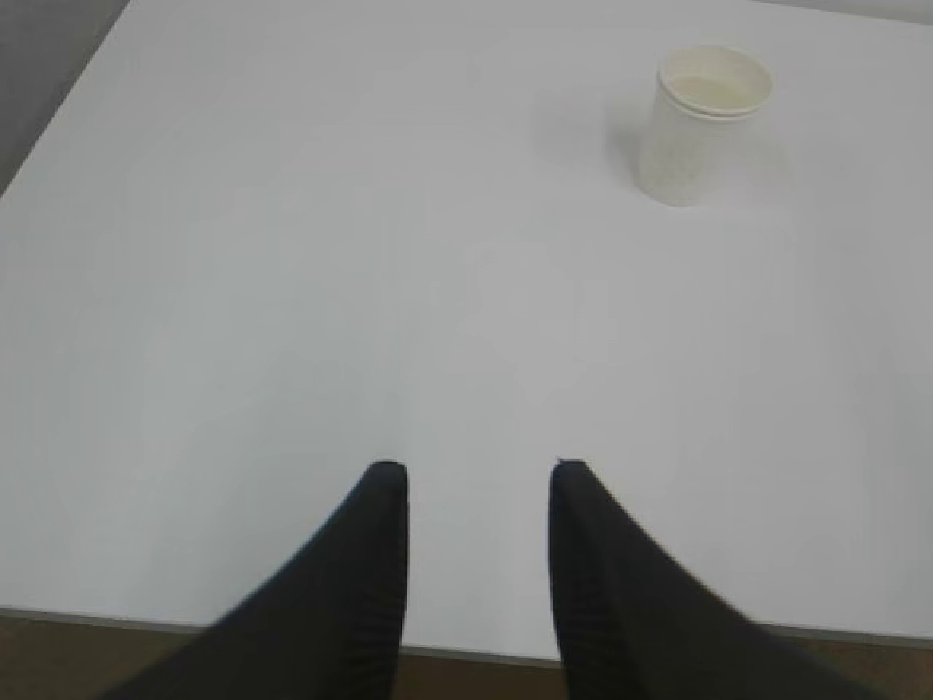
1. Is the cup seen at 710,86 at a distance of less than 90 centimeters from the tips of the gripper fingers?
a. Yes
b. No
a
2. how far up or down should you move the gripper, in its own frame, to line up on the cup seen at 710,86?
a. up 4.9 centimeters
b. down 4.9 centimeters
a
